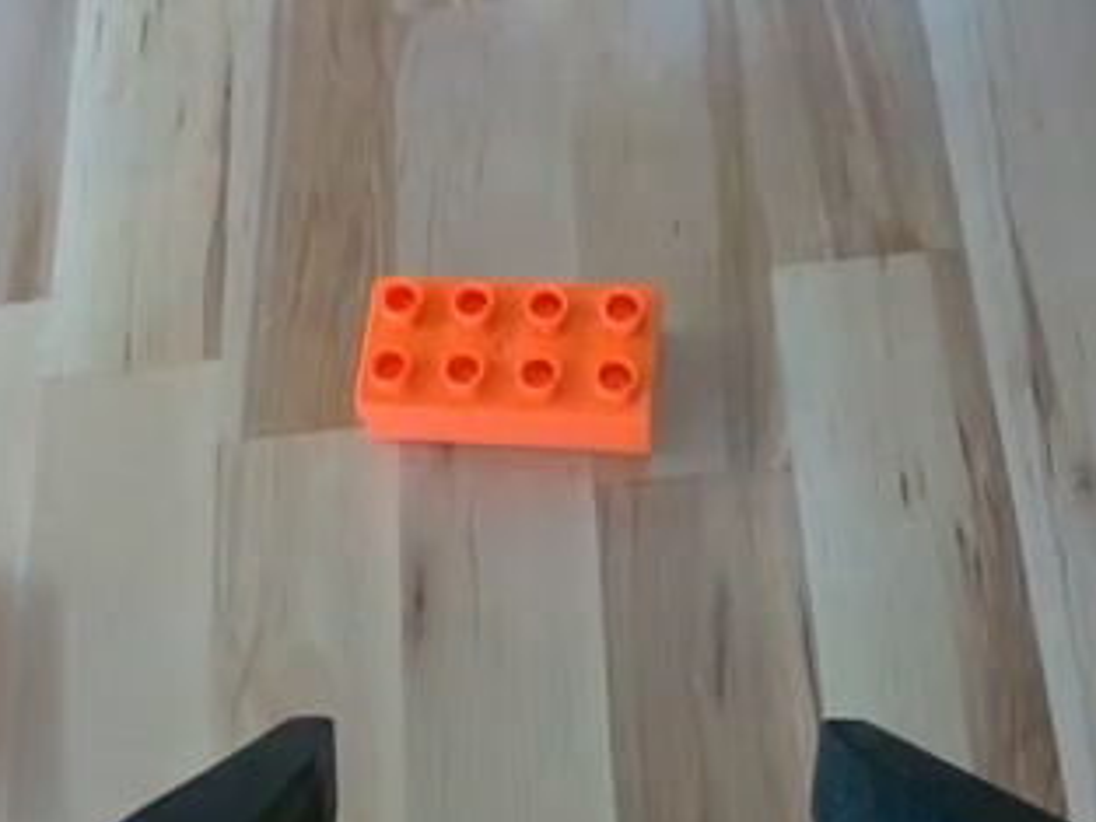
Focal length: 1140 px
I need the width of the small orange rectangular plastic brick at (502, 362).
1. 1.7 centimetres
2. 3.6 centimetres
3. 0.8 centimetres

2. 3.6 centimetres

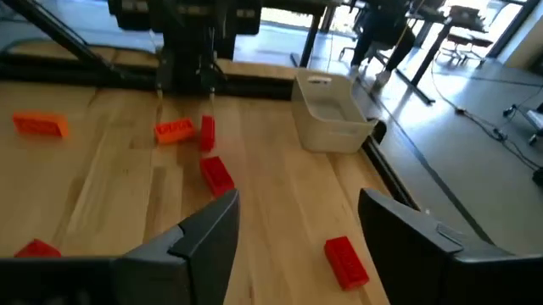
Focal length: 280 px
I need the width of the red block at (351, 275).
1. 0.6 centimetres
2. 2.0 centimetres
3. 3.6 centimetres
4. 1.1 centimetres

3. 3.6 centimetres

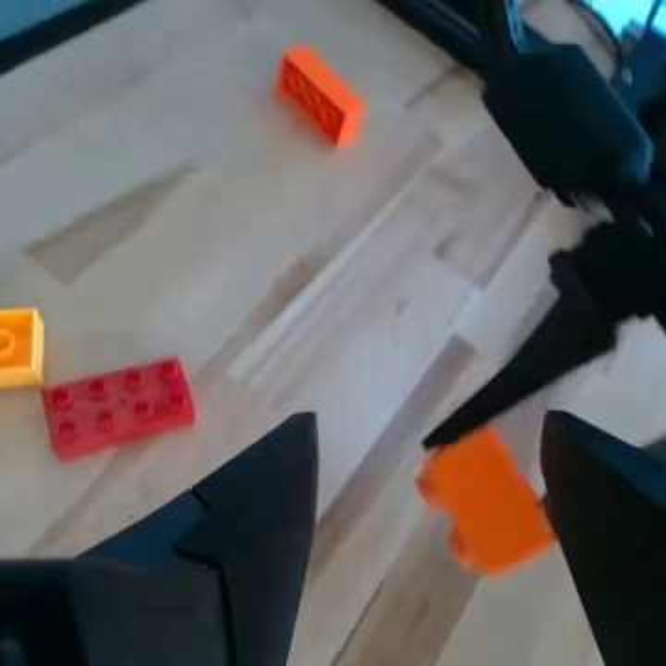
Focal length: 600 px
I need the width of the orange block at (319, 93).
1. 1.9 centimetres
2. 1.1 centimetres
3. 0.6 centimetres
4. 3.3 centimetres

4. 3.3 centimetres

